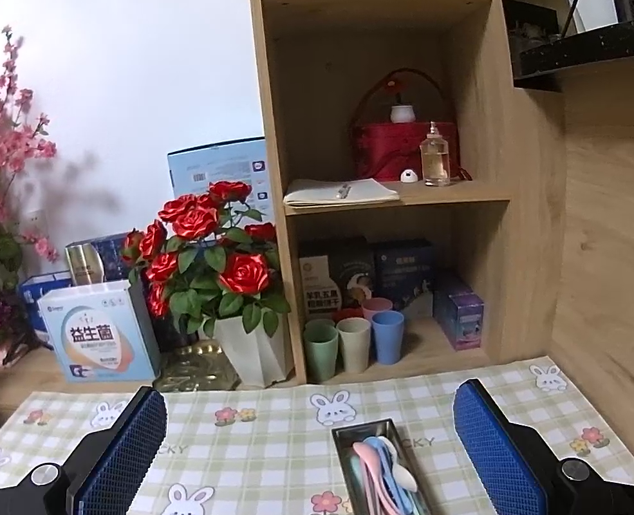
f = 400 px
Which is farther away in this picture, the surface at [625, 117] or the surface at [586, 178]?
A: the surface at [625, 117] B: the surface at [586, 178]
B
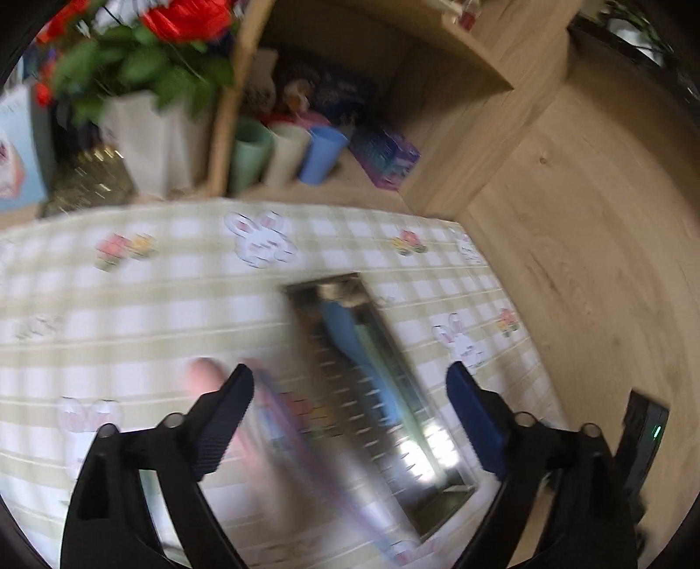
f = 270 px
Which is farther away in this picture, the surface at [213, 445] or the surface at [275, 346]?
A: the surface at [275, 346] B: the surface at [213, 445]
A
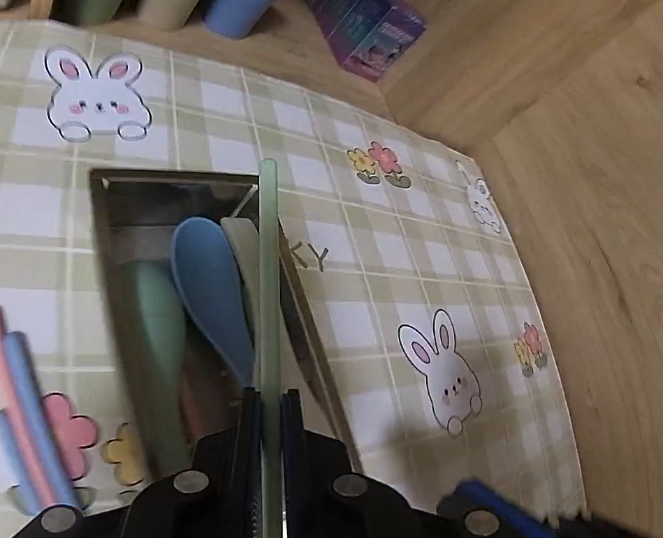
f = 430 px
Which is farther away in this picture, the surface at [125, 334] or the surface at [341, 513]?
A: the surface at [125, 334] B: the surface at [341, 513]
A
